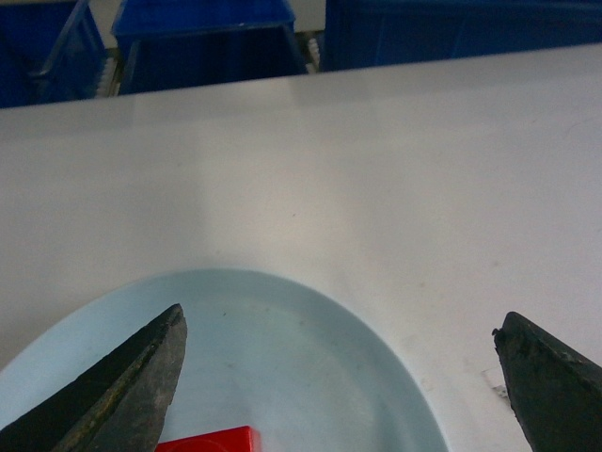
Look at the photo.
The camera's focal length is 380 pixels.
Q1. Determine whether the gripper is lined up with the light blue plate at (282, 359) to a tolerance of 1 inch. Reply YES or NO.
A1. NO

Q2. Is the light blue plate at (282, 359) still farther away than 3 inches along the line the tool tip is pointing? Reply YES or NO.
A2. NO

